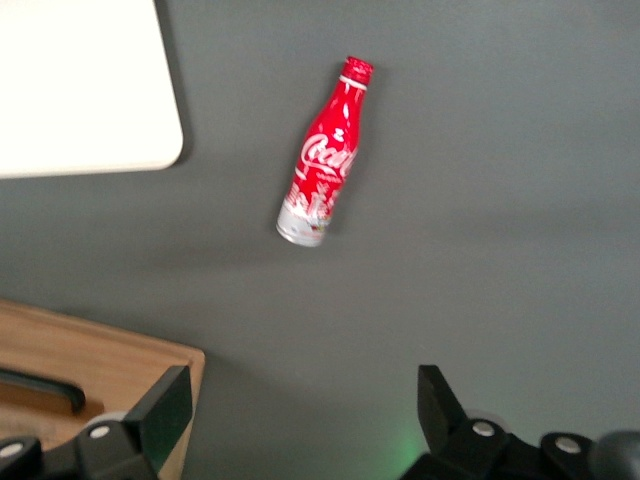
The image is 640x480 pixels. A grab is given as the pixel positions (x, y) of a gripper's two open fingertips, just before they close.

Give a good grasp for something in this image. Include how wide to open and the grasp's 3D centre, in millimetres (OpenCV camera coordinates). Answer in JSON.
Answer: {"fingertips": [[293, 141], [360, 166]], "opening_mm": 73, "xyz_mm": [2, -88, 392]}

